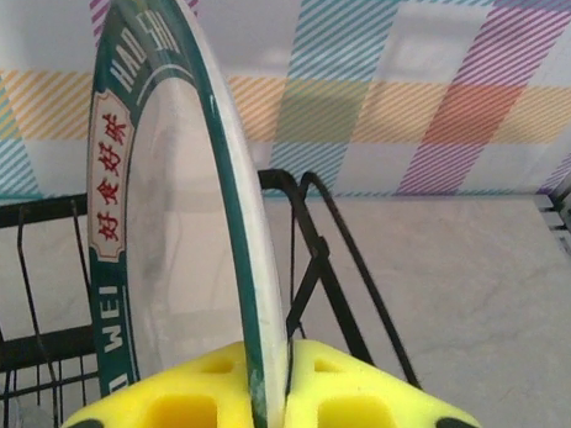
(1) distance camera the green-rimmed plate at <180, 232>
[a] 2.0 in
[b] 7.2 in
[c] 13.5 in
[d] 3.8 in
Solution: b
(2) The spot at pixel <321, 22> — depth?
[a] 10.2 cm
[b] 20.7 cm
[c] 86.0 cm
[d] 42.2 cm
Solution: d
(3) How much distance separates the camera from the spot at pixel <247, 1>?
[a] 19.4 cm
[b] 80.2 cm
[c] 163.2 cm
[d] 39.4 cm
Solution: d
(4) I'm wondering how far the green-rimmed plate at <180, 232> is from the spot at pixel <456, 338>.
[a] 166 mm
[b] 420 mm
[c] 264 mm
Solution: b
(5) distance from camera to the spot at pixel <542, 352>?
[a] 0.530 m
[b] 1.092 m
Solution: a
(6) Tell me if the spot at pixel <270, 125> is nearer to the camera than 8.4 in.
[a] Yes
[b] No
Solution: b
